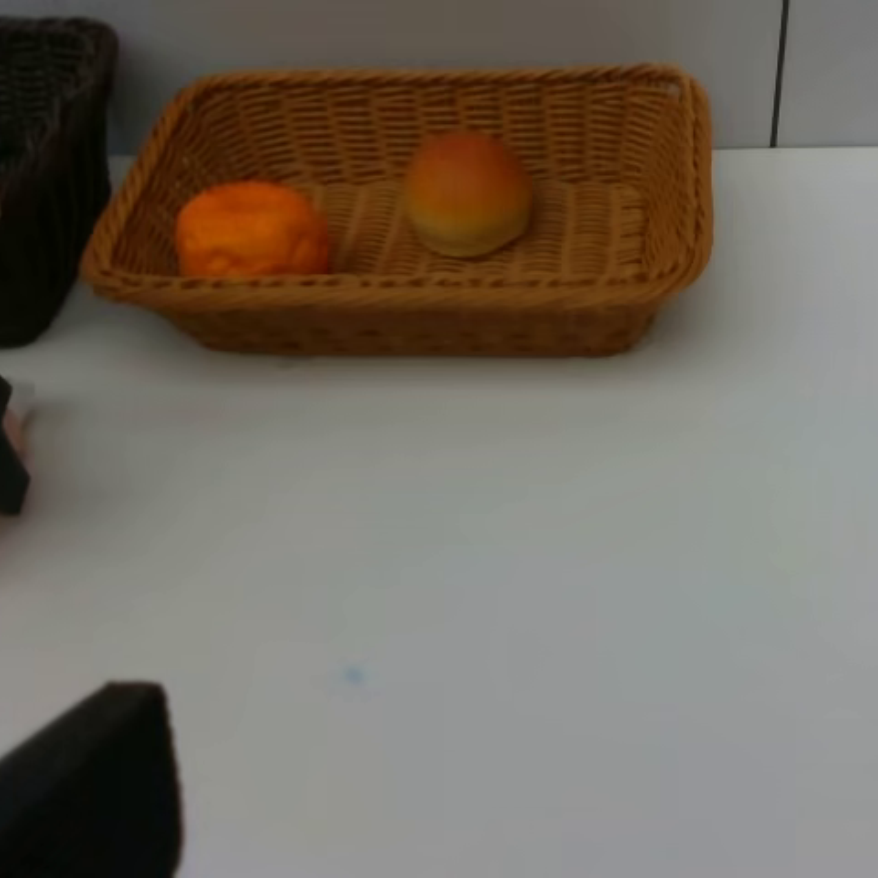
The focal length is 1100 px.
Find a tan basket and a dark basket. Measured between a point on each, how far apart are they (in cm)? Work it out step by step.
Tan basket: pixel (611, 141), depth ≈ 61.9 cm
Dark basket: pixel (42, 68), depth ≈ 61.5 cm
Gap across the image ≈ 31.7 cm
Depth gap = 61.9 − 61.5 = 0.4 cm
Straight-line distance = √(gap across the image² + depth gap²) = √(31.7² + 0.4²) = 31.7 cm
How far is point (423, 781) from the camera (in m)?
0.398
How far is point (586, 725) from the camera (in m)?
0.409
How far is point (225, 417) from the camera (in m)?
0.532
